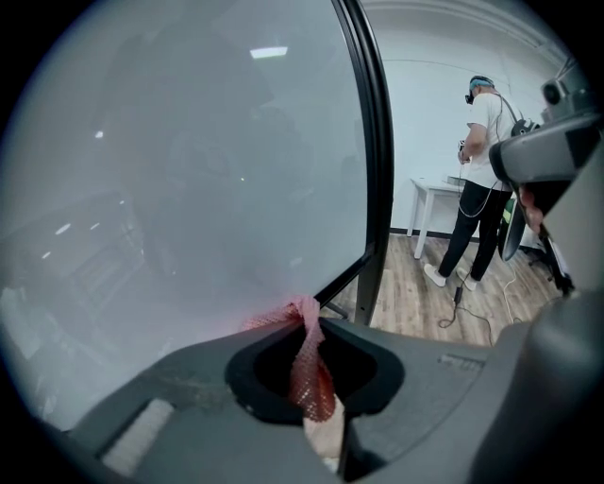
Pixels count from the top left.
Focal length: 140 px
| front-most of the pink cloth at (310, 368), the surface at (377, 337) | The surface at (377, 337) |
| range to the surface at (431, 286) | 38in |
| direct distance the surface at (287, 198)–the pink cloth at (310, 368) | 5in |
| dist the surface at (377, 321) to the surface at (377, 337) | 41in |
